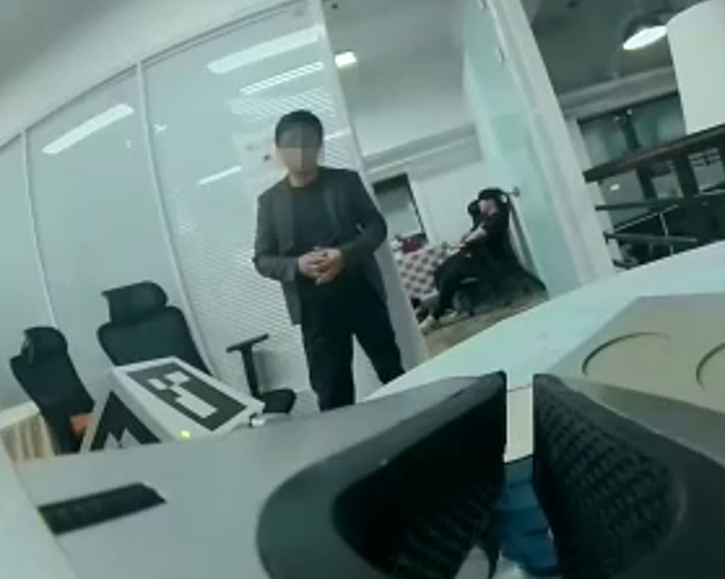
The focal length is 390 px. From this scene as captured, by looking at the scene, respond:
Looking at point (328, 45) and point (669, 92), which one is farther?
point (669, 92)

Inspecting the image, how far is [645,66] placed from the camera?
3172 millimetres

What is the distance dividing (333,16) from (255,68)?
61.8 cm

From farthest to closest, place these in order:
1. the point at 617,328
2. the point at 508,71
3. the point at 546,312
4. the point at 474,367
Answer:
1. the point at 508,71
2. the point at 546,312
3. the point at 474,367
4. the point at 617,328

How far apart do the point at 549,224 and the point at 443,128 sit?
7.688 ft

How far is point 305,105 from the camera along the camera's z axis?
1.90 meters

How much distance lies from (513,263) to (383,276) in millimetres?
2278

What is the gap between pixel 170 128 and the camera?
2081 millimetres

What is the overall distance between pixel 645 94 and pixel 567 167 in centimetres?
344.5

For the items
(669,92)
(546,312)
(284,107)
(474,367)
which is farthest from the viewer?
(669,92)

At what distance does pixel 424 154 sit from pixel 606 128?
2.35m

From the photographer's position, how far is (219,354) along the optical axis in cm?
220.1

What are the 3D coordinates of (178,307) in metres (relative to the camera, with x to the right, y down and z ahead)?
(-0.962, 0.116, 2.179)

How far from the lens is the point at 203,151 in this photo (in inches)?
80.89

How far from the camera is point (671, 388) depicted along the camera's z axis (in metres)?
0.20

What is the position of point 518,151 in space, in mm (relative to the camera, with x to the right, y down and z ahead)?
(883, -800, 2083)

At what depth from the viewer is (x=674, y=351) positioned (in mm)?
236

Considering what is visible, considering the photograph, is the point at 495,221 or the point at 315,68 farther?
the point at 495,221

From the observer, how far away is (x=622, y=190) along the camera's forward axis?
386.7cm

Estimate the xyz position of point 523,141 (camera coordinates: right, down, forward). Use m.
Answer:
(0.826, -0.783, 1.868)

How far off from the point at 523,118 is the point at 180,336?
6.694ft

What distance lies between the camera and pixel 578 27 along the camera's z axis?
314.0cm

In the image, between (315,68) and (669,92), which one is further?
(669,92)
